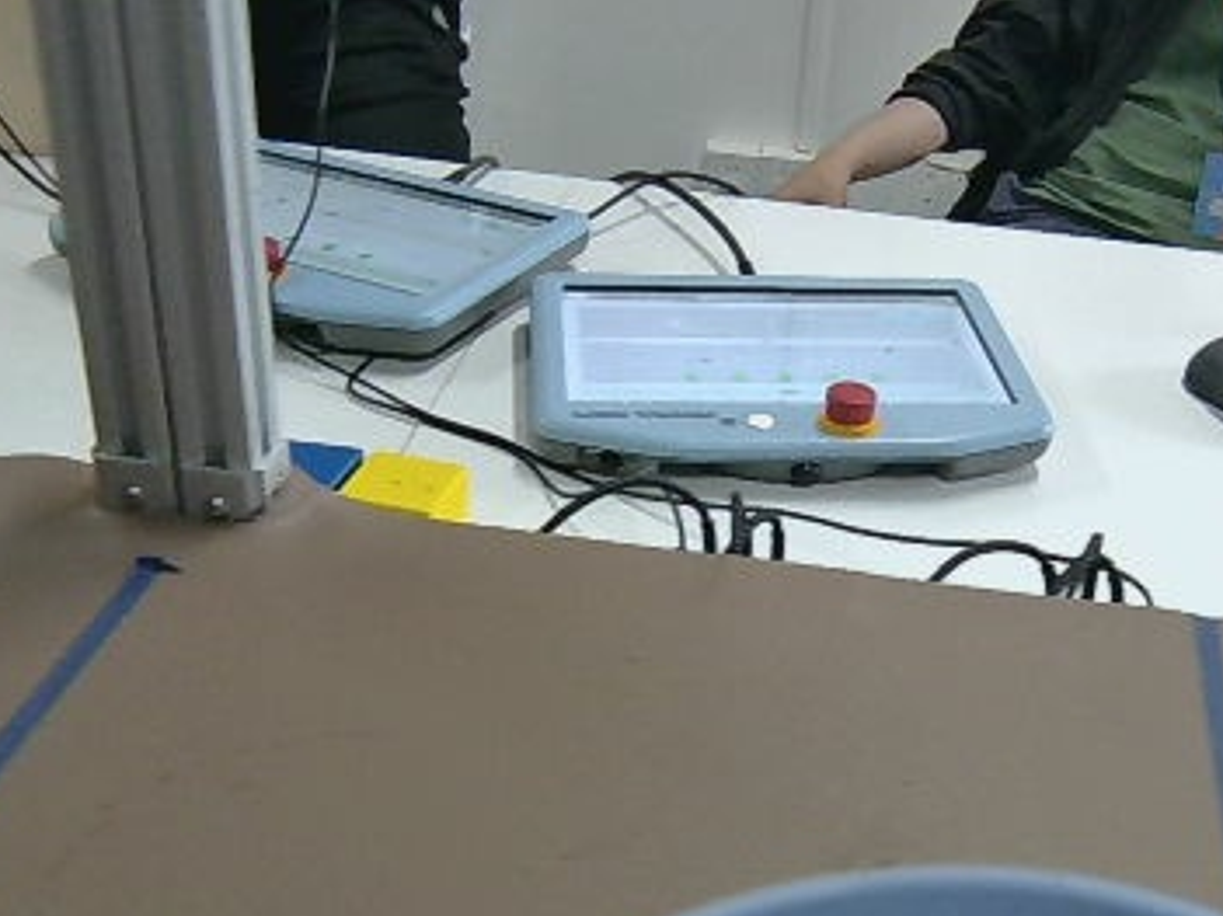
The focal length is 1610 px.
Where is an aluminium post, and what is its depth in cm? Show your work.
Pixel: (148, 123)
Edge pixels: (56, 153), (254, 137)
Size in pixels = √((254 - 56)² + (153 - 137)²) = 199 px
Physical size ≈ 6.5 cm
Depth = focal length · physical size / size in pixels = 1610 · 6.5 / 199 = 52.6 cm
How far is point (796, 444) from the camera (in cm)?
87.7
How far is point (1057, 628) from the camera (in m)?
0.620
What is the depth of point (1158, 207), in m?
1.667
